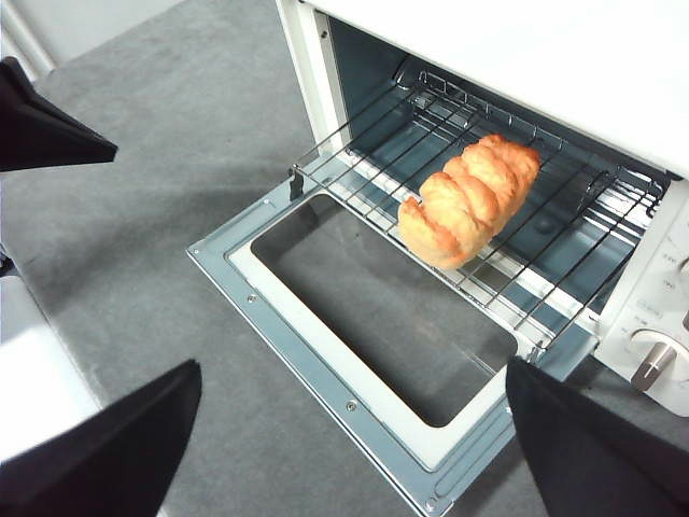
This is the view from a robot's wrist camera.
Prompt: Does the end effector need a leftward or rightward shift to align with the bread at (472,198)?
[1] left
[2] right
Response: 2

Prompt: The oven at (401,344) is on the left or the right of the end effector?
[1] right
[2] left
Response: 1

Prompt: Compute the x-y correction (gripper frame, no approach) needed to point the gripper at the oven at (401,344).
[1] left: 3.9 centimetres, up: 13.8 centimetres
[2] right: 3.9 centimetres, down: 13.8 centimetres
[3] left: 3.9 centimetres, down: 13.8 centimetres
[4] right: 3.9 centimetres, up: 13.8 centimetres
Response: 2

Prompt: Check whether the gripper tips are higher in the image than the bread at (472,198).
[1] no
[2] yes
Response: 1

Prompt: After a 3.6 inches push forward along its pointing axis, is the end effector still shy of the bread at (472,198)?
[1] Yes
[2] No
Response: 1

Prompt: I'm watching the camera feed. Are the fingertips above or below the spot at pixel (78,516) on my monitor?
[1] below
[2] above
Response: 2

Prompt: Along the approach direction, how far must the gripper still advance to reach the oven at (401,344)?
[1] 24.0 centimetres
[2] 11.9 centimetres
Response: 1

